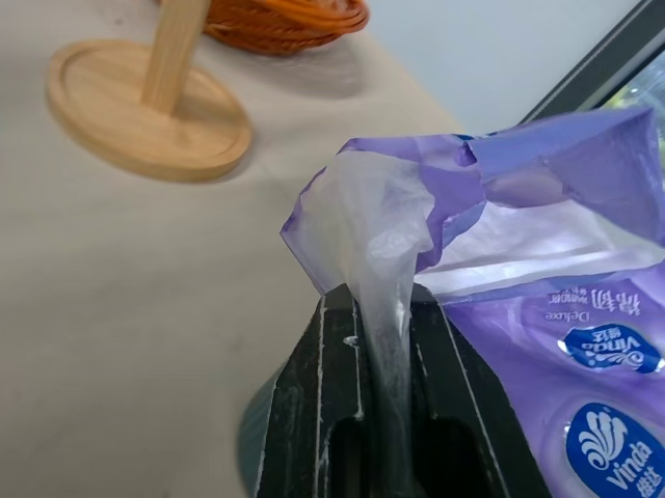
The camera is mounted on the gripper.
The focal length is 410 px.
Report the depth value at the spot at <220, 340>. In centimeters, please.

19.4 centimeters

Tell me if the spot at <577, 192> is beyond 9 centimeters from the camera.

yes

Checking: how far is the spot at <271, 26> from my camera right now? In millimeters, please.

338 millimeters

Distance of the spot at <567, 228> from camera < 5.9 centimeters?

no

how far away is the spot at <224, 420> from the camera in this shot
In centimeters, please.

17.3 centimeters

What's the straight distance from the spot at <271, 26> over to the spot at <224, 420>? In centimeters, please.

30.6 centimeters

